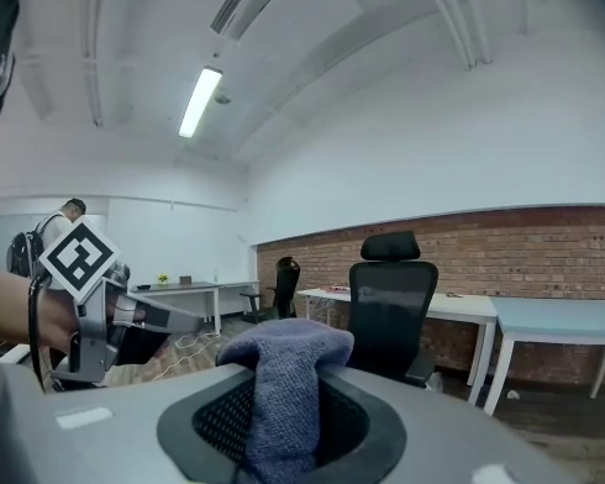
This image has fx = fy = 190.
[INFO] the surface at (127,231) camera distance: 2.18 meters.
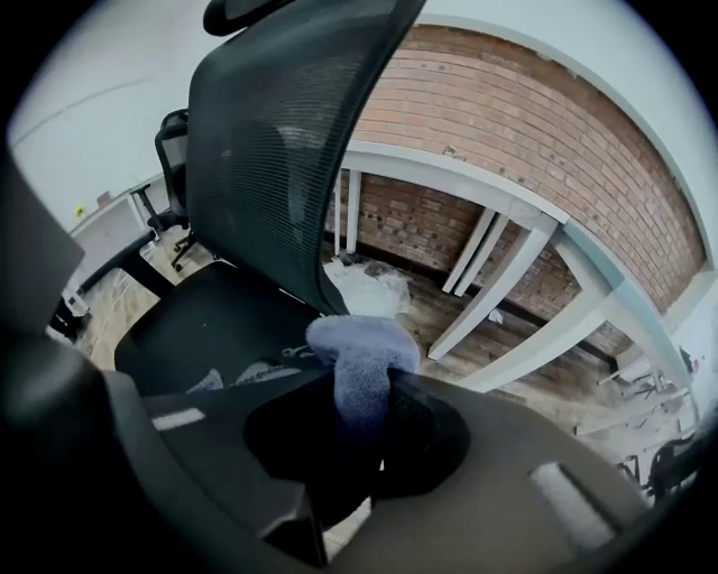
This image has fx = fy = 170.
[INFO] the surface at (440,223) camera distance: 0.91 meters.
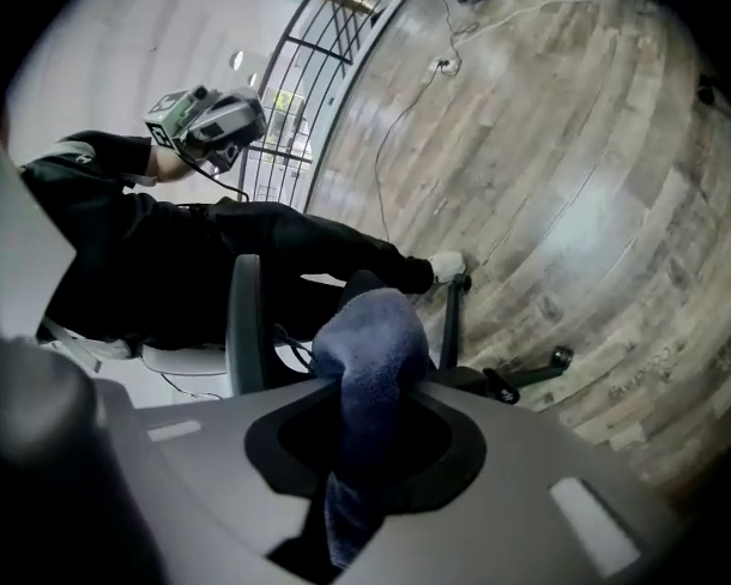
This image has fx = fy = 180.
[INFO] the surface at (411,163) camera distance: 0.82 meters.
